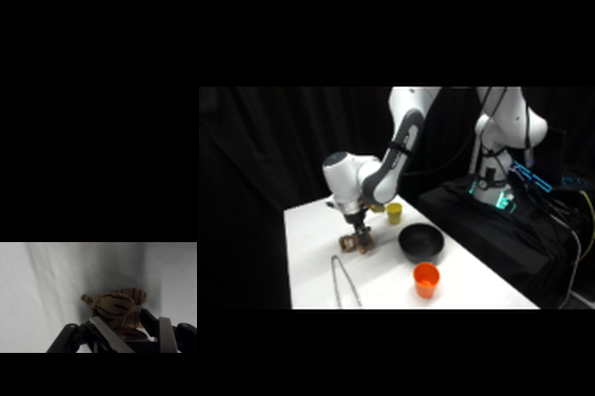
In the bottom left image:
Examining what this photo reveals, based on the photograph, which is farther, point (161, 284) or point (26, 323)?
point (26, 323)

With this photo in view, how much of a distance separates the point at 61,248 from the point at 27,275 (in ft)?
0.256

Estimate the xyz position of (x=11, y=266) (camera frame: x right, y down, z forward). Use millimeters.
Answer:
(-150, -56, 183)

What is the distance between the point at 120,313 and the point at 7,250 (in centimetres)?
21.1

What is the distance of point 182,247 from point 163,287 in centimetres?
6.4

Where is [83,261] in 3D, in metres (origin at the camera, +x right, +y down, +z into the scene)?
(-0.026, -0.061, 0.175)

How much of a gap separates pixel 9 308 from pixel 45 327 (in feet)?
0.251

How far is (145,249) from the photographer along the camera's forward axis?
16.6 centimetres

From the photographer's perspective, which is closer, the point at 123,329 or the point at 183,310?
the point at 123,329

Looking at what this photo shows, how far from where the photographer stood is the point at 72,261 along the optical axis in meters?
0.176

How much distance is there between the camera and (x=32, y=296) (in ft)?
0.637

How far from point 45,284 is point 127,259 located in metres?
0.146

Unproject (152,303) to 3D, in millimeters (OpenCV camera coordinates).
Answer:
(93, 8, 185)

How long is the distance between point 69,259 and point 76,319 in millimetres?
106

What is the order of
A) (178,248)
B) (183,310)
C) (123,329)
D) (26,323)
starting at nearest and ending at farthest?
(123,329), (178,248), (183,310), (26,323)

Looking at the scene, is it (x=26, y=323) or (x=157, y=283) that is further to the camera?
(x=26, y=323)

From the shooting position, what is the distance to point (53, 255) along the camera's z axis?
175 mm

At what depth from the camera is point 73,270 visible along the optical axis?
17.9 centimetres

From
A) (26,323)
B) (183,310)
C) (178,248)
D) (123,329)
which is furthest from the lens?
(26,323)

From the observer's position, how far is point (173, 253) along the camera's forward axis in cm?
16.5

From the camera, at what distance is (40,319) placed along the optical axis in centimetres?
20.4

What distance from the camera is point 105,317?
13.0cm

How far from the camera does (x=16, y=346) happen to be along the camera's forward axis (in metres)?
0.222
